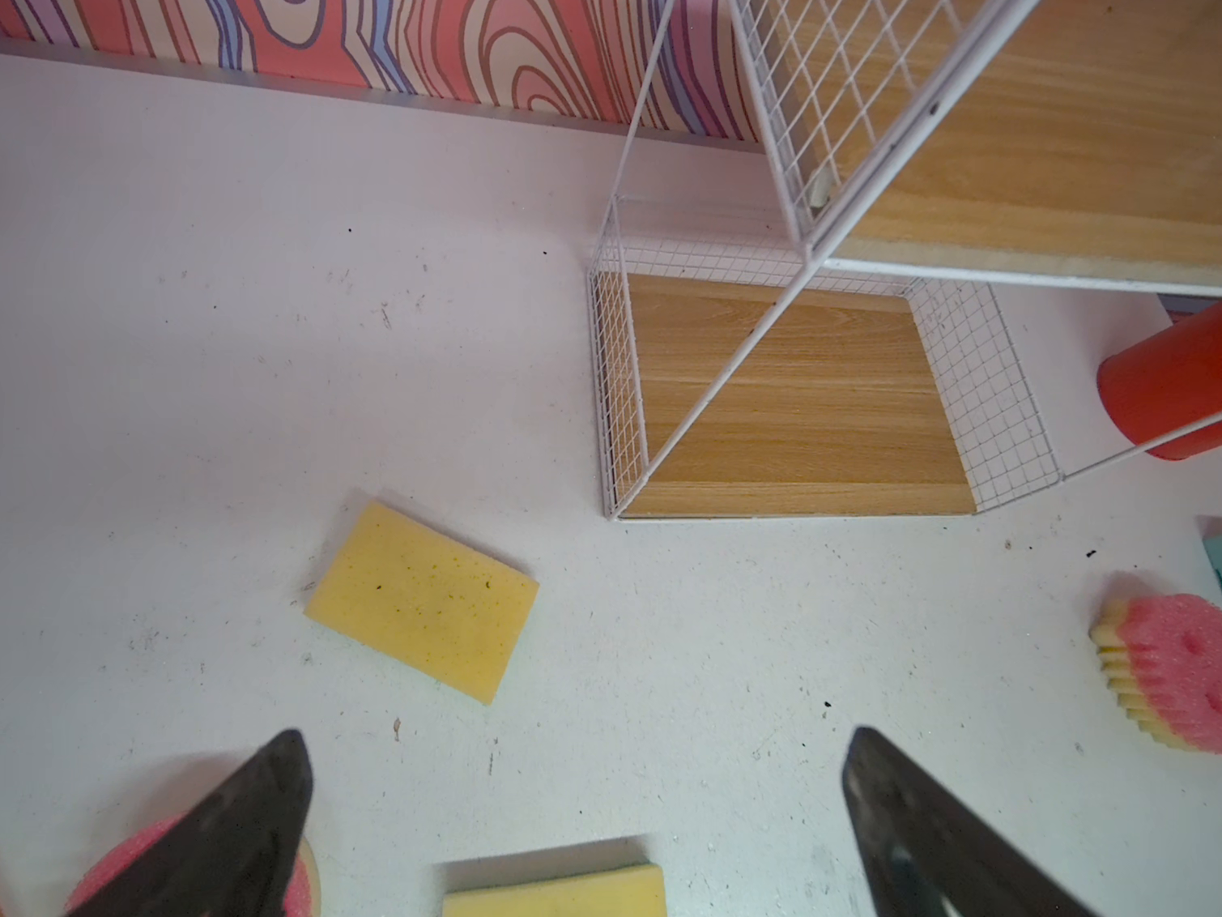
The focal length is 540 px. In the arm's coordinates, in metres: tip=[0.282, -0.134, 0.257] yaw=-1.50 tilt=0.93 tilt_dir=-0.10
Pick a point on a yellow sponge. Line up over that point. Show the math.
Yellow sponge: pixel (605, 910)
Spot straight below the gripper: (478, 739)
Gap right in the picture ≈ 0.067 m
Gap up in the picture ≈ -0.073 m
Picture right, in the arm's axes = (cos(yaw), sin(yaw)) = (cos(-1.50), sin(-1.50)) = (0.071, -0.997)
Picture up, in the arm's axes = (-sin(yaw), cos(yaw)) = (0.997, 0.071)
Move = gap right × picture right + gap up × picture up = 0.067 × (0.071, -0.997) + (-0.073) × (0.997, 0.071) = (-0.068, -0.072) m
Target = tip + move = (0.282, -0.134) + (-0.068, -0.072) = (0.214, -0.206) m
Length of the move = √((-0.068)² + (-0.072)²) = 0.099 m
Already lined up (within 0.02 m)? 0.099 ≥ 0.02, so no
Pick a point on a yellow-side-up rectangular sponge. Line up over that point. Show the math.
Yellow-side-up rectangular sponge: pixel (427, 599)
Spot straight below the gripper: (478, 739)
Gap right in the picture ≈ -0.035 m
Gap up in the picture ≈ 0.068 m
Picture right, in the arm's axes = (cos(yaw), sin(yaw)) = (cos(-1.50), sin(-1.50)) = (0.071, -0.997)
Picture up, in the arm's axes = (-sin(yaw), cos(yaw)) = (0.997, 0.071)
Move = gap right × picture right + gap up × picture up = -0.035 × (0.071, -0.997) + 0.068 × (0.997, 0.071) = (0.065, 0.040) m
Target = tip + move = (0.282, -0.134) + (0.065, 0.040) = (0.347, -0.094) m
Length of the move = √(0.065² + 0.040²) = 0.076 m
Already lined up (within 0.02 m)? 0.076 ≥ 0.02, so no
